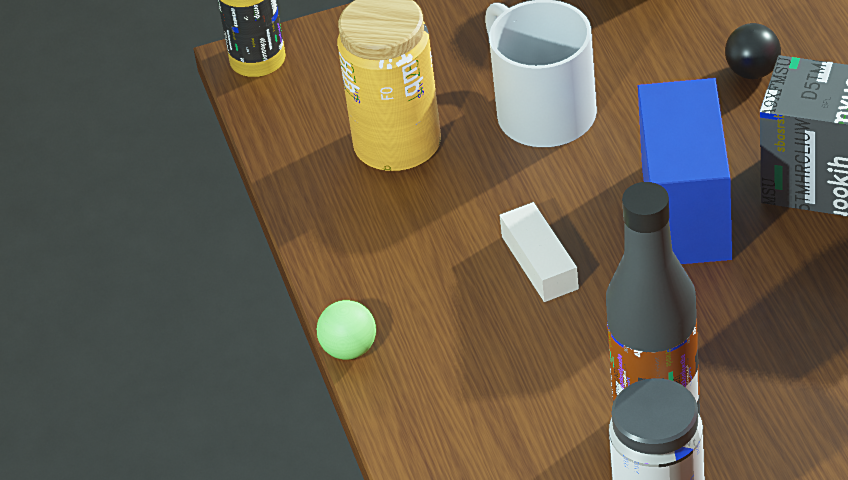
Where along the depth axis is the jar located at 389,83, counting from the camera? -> approximately 2.16 m
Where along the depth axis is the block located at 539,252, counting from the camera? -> approximately 2.12 m
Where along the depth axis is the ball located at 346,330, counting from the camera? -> approximately 2.07 m
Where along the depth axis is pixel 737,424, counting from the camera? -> approximately 2.02 m
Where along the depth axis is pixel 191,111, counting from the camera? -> approximately 3.23 m
